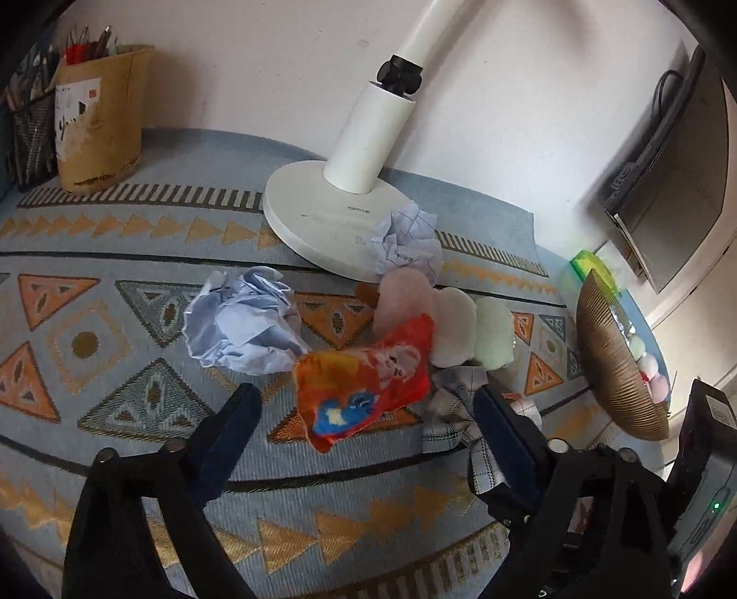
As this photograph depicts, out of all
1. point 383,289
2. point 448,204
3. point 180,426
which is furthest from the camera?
point 448,204

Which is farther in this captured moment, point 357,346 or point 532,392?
point 532,392

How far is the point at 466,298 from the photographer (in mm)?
184

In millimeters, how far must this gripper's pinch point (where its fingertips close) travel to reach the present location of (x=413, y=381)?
24

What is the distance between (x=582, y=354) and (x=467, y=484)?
244mm

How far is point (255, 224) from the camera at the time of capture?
7.59 inches

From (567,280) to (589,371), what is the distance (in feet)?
0.862

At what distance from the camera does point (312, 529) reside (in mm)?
96

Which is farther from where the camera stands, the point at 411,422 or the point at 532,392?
the point at 532,392

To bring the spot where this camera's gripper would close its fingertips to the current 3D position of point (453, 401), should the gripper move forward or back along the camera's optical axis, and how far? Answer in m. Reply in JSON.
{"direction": "forward", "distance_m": 0.028}

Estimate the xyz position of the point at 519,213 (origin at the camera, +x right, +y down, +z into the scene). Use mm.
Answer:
(252, -155, 397)

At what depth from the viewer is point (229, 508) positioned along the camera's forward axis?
87mm

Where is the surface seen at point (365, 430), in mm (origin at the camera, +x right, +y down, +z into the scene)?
(0, 63, 137)

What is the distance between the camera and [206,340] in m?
0.105

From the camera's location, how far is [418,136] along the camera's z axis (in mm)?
281

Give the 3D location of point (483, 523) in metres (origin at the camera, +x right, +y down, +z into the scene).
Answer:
(0.071, 0.130, 0.123)

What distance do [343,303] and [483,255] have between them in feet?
0.705

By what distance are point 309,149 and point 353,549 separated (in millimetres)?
339

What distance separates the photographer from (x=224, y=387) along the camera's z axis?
0.120m

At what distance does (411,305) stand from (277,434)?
0.102m

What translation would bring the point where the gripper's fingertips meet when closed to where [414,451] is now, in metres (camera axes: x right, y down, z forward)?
(0.027, 0.044, 0.009)

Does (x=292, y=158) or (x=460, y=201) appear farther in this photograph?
(x=460, y=201)

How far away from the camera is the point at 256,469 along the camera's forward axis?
0.340 feet

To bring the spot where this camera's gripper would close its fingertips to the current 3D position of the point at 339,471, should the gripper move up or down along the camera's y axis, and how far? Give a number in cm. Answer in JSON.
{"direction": "down", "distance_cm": 4.3}

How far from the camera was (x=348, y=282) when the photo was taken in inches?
7.72

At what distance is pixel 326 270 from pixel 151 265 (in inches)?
4.68

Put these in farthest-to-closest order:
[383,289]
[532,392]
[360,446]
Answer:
[532,392] > [383,289] > [360,446]
